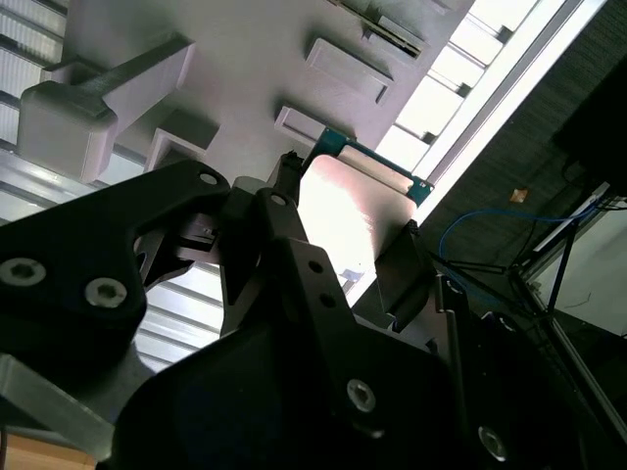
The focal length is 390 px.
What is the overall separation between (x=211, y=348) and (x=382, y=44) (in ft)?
0.698

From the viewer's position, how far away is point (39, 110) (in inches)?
5.24

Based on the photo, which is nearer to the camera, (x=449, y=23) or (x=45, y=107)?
(x=45, y=107)

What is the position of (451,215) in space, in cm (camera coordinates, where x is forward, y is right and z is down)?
(130.6, 46.8, -5.9)

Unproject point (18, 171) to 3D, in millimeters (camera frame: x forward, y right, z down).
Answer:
(310, -238, -50)

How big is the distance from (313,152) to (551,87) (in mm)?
1189

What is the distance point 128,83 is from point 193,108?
104 millimetres

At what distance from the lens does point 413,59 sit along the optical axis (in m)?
0.229

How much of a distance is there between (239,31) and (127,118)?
0.326 ft

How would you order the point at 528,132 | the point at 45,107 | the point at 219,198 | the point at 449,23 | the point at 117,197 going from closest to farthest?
1. the point at 117,197
2. the point at 219,198
3. the point at 45,107
4. the point at 449,23
5. the point at 528,132

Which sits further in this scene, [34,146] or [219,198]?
[34,146]

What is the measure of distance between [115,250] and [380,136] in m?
0.237

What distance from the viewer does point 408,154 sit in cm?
29.6

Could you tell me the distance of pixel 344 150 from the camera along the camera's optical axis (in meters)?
0.142

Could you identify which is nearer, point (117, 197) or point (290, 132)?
point (117, 197)

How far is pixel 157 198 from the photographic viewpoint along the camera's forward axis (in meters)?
0.092

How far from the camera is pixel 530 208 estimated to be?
1279mm

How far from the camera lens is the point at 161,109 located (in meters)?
0.272

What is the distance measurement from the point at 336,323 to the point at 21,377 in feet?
0.170

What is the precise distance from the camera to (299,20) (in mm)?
238

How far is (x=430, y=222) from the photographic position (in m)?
1.322

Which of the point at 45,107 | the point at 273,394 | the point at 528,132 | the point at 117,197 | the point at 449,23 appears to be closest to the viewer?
the point at 273,394

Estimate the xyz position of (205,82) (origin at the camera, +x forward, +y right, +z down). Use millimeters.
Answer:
(261, -72, -102)
